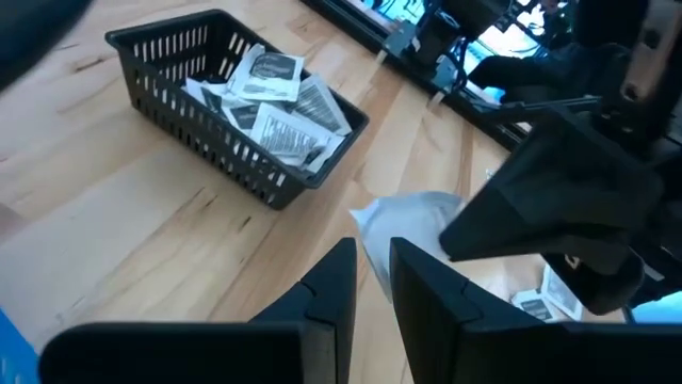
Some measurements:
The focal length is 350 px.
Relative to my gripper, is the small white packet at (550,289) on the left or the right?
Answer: Right.
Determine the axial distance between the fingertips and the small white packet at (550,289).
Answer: 21.4 cm.
